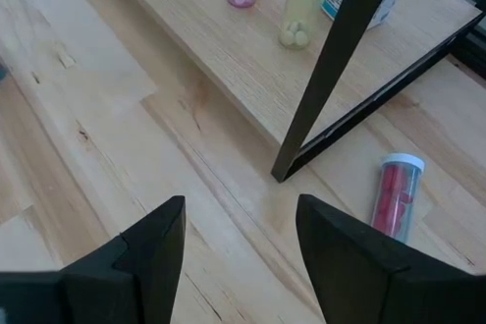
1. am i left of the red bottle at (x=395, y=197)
Yes.
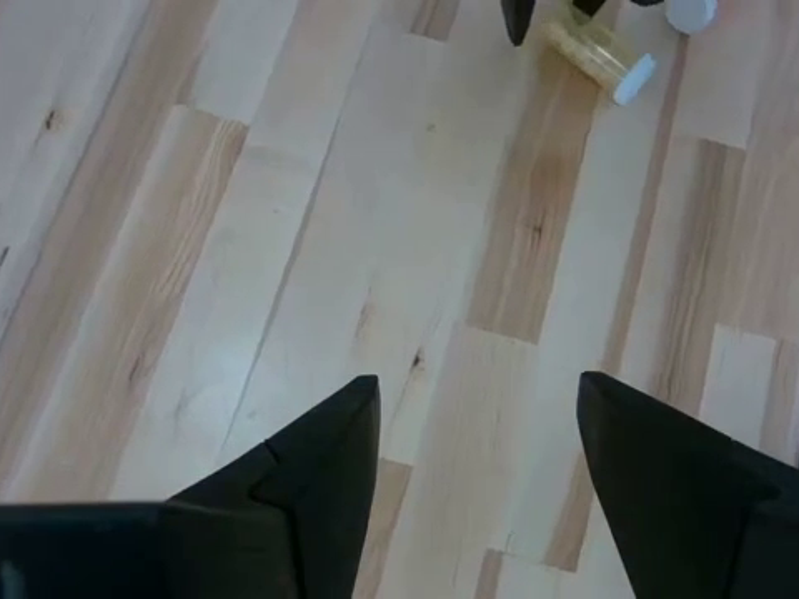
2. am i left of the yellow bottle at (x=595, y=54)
Yes.
